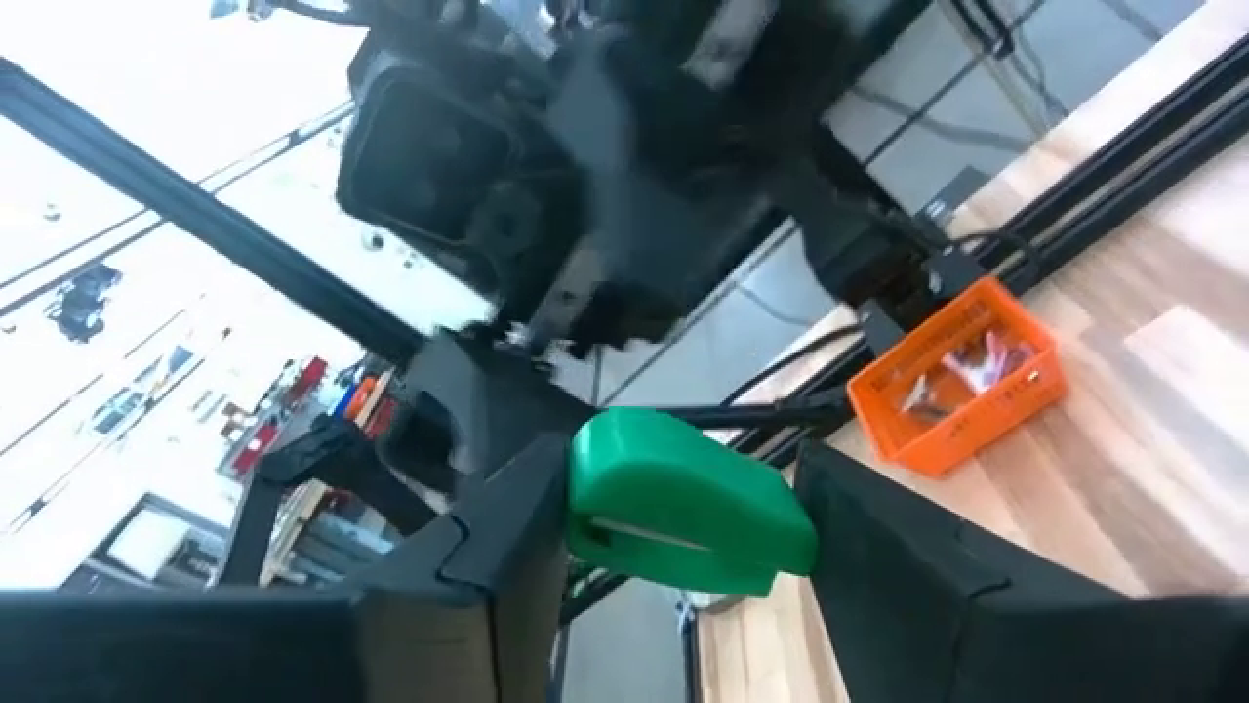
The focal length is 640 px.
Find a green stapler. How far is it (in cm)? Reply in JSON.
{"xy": [687, 512], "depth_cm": 9.0}
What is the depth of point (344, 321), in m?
0.602
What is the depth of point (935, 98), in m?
2.604
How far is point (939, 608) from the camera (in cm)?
6.4
